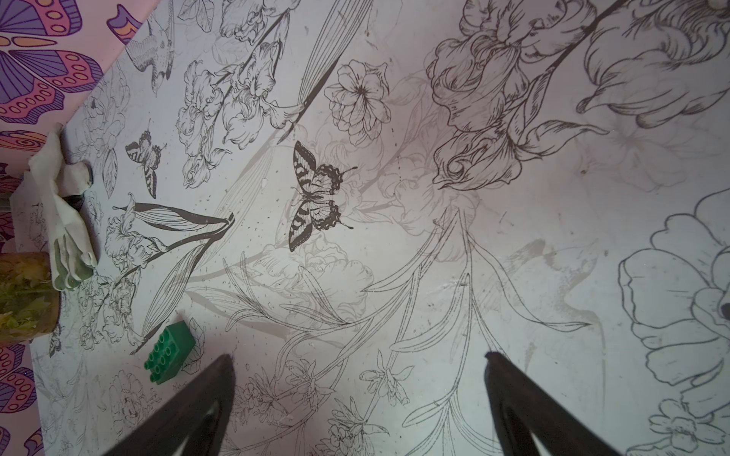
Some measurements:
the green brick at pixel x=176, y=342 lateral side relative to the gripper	left
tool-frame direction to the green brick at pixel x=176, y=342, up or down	down
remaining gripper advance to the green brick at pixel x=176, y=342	13.4 centimeters
